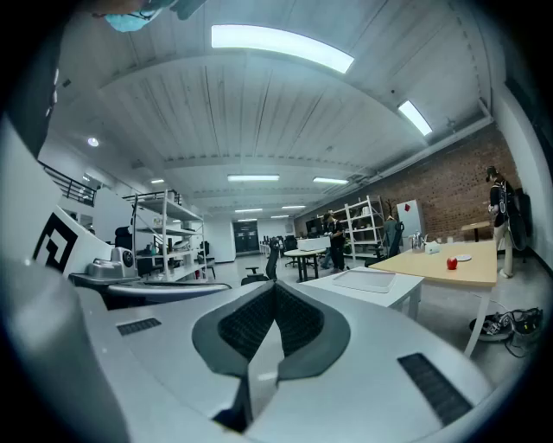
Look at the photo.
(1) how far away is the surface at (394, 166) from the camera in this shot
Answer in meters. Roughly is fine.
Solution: 2.7 metres
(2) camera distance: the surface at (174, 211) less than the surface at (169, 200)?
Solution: no
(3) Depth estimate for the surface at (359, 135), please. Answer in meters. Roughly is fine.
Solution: 2.1 metres
